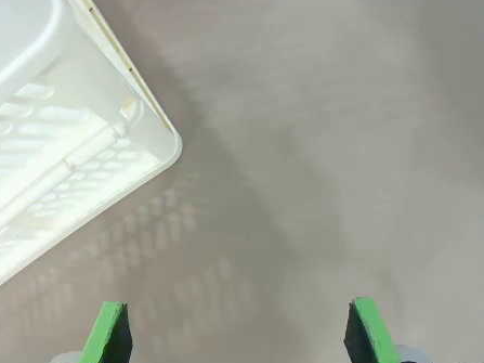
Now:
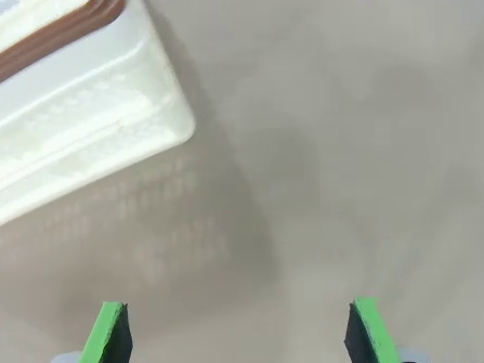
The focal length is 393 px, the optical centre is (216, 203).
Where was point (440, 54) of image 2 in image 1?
out of view
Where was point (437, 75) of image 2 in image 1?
[468, 24]
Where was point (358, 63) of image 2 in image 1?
[373, 24]
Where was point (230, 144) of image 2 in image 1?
[231, 157]
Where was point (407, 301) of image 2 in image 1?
out of view
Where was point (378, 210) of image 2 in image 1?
[438, 207]
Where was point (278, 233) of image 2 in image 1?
[318, 263]
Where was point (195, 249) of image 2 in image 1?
[212, 304]
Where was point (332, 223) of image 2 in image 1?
[385, 236]
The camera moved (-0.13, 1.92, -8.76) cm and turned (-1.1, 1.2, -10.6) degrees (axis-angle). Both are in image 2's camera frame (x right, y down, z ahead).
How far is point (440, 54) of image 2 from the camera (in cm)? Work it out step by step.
Same point in image 1: out of view, so can't triangulate
Depth by eye ≈ 33.8 cm
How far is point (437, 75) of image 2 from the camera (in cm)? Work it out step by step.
Same point in image 1: (468, 24)
Lens distortion: too large to triangulate
Depth by eye ≈ 33.5 cm
